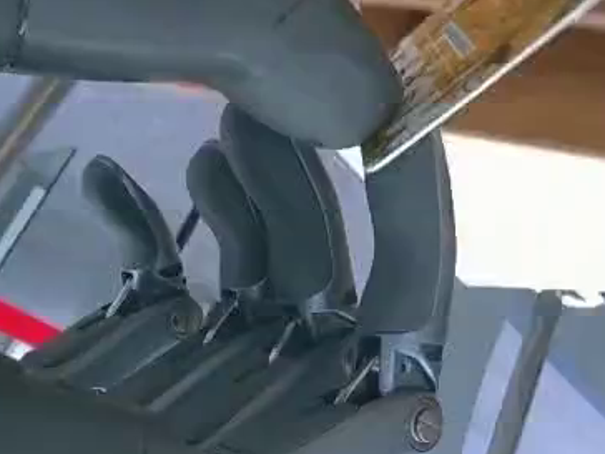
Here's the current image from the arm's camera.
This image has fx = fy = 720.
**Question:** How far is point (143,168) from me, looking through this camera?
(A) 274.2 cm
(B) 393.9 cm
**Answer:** A

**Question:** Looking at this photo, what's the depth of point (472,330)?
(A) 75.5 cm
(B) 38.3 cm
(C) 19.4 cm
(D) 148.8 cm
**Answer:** D

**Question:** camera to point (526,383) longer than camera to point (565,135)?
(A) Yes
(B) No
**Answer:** A

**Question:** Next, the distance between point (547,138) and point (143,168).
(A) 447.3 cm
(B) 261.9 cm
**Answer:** B

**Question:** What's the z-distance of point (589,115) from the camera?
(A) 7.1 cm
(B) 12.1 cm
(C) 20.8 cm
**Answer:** C

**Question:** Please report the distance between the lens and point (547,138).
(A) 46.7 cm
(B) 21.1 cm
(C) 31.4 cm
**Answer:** B

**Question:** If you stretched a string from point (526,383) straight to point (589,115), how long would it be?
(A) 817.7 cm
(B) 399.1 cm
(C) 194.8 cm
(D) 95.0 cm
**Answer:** C

